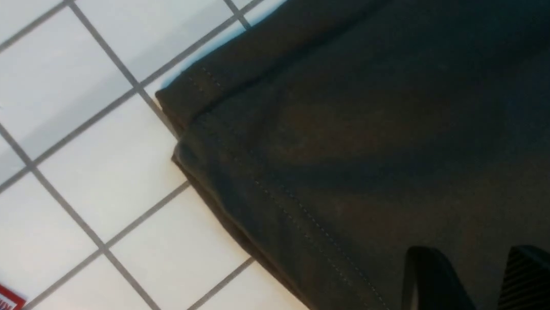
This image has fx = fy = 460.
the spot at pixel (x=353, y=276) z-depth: 18.6 centimeters
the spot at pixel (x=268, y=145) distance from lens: 18.5 centimeters
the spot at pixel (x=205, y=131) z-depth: 18.3 centimeters
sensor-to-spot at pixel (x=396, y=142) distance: 19.0 centimeters
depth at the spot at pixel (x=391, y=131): 19.0 centimeters
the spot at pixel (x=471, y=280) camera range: 19.1 centimeters
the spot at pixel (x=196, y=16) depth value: 18.9 centimeters
